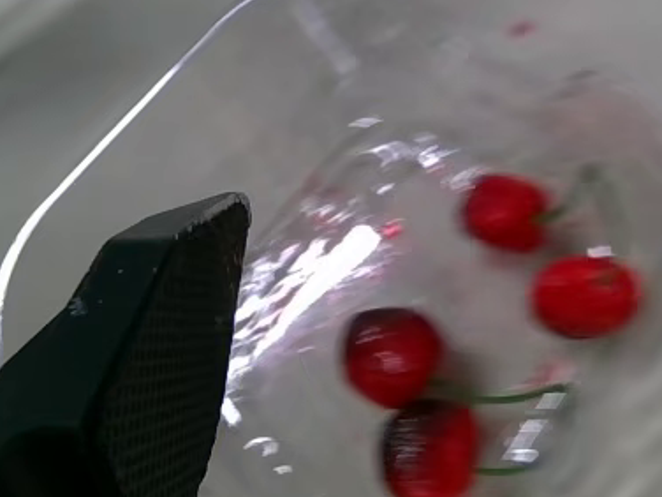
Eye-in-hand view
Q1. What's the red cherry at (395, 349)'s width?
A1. 0.03 m

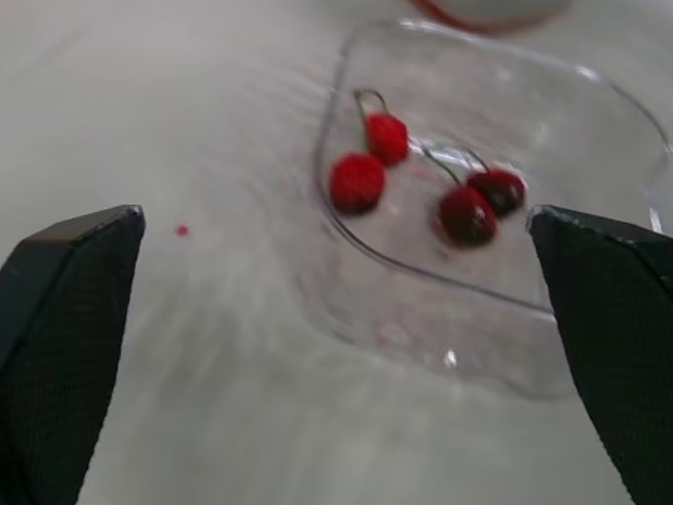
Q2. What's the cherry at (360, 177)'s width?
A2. 0.03 m

